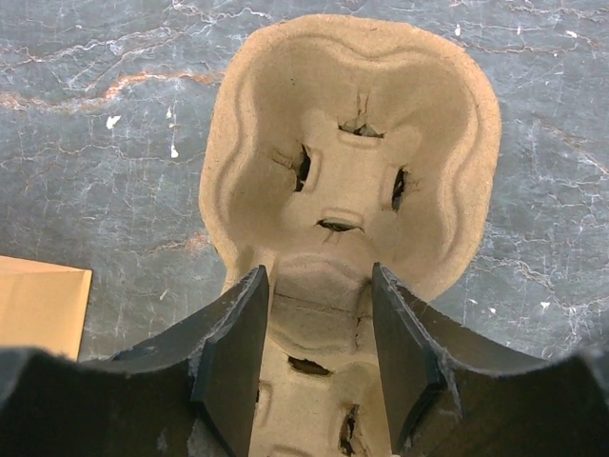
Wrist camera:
real distance point x=64, y=252 to point x=299, y=22 (centimeters) ... 21
estimated 3D distance, point x=329, y=265 to point x=49, y=126 (centimeters) ... 23
point x=406, y=177 distance to camera (centimeters) ... 18
point x=64, y=252 or point x=329, y=265 farther away ... point x=64, y=252
shallower of point x=312, y=232 and point x=49, y=126 ... point x=312, y=232
